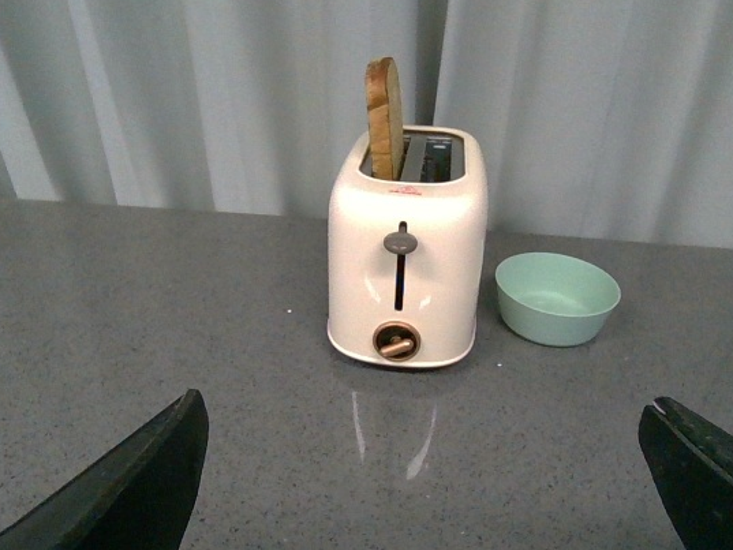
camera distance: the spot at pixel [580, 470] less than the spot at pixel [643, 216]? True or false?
True.
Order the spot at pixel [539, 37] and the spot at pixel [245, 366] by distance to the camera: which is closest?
spot at pixel [245, 366]
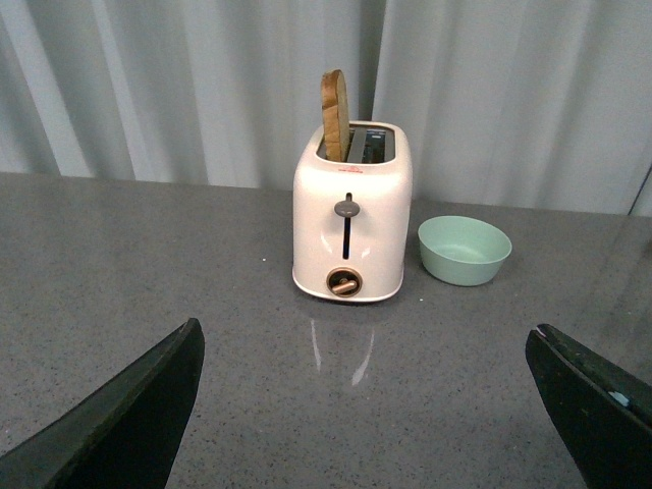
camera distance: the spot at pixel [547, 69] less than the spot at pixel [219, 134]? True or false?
True.
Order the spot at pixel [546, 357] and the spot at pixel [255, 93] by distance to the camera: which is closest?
spot at pixel [546, 357]
